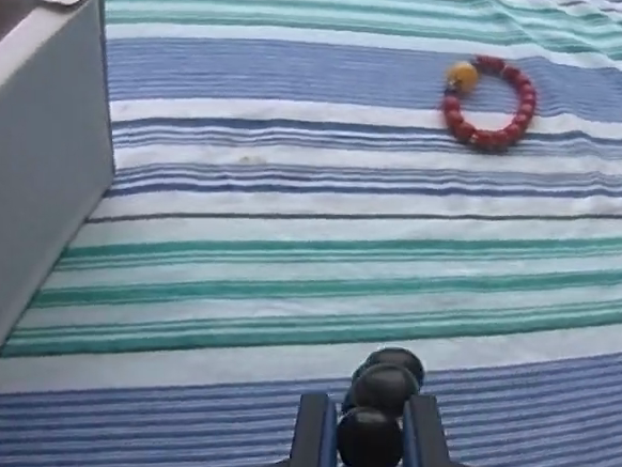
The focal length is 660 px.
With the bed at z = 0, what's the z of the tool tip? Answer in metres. 0.100 m
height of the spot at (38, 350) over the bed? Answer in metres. 0.000 m
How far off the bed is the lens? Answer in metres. 0.224 m
